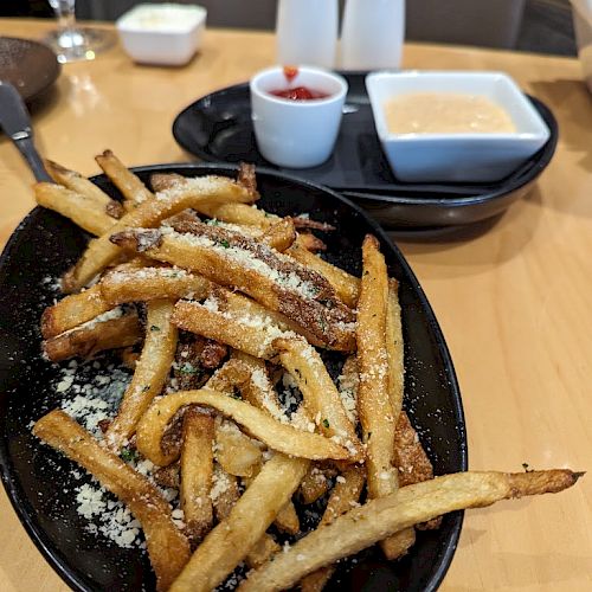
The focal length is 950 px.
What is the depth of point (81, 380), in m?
0.416
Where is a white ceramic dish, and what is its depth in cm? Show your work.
Pixel: (456, 147)
Edges: (375, 118), (546, 140)
Size in pixels = sqrt((546 - 375)^2 + (140 - 118)^2) = 172 px
True size: about 9.5 cm
Depth = focal length * true size / size in pixels = 950 * 9.5 / 172 = 52.5 cm
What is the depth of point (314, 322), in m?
0.399
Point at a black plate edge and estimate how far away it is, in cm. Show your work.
Pixel: (413, 186)
Edges: (175, 140), (541, 172)
Size in pixels = sqrt((541 - 175)^2 + (172 - 140)^2) = 367 px
True size: about 20.1 cm
Depth = focal length * true size / size in pixels = 950 * 20.1 / 367 = 52.0 cm
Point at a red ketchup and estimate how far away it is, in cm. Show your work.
Pixel: (296, 89)
Edges: (270, 90), (326, 97)
Size in pixels = sqrt((326 - 270)^2 + (97 - 90)^2) = 56 px
True size: about 3.3 cm
Depth = focal length * true size / size in pixels = 950 * 3.3 / 56 = 56.0 cm
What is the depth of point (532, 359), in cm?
45.7
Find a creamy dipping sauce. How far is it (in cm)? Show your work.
Pixel: (445, 114)
Edges: (385, 111), (510, 118)
Size in pixels = sqrt((510 - 385)^2 + (118 - 111)^2) = 125 px
True size: about 7.4 cm
Depth = focal length * true size / size in pixels = 950 * 7.4 / 125 = 56.2 cm
